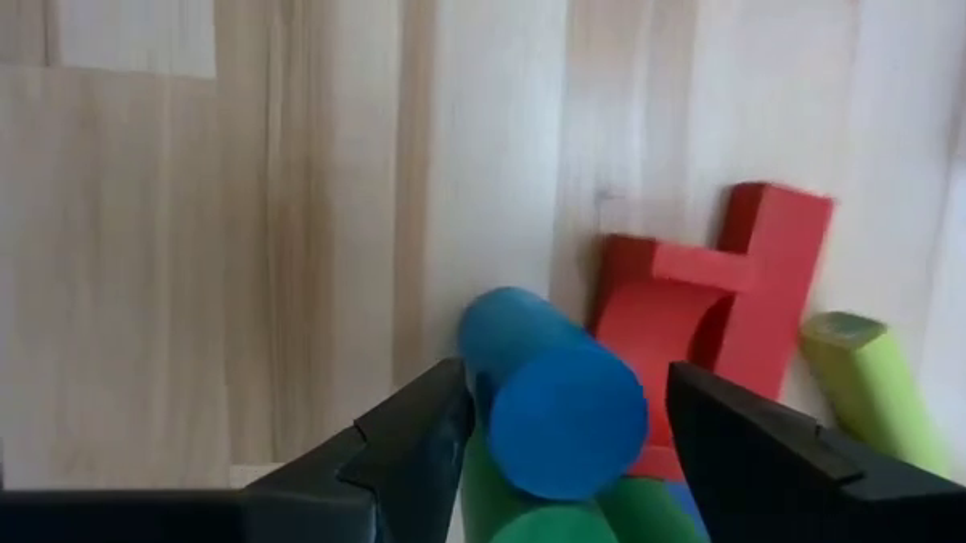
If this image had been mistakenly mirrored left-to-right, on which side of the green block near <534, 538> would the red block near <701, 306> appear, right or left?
left
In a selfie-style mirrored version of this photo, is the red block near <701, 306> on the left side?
yes
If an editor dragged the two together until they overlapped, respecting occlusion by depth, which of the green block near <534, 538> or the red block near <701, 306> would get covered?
the red block
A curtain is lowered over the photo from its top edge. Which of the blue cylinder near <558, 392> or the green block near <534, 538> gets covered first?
the blue cylinder
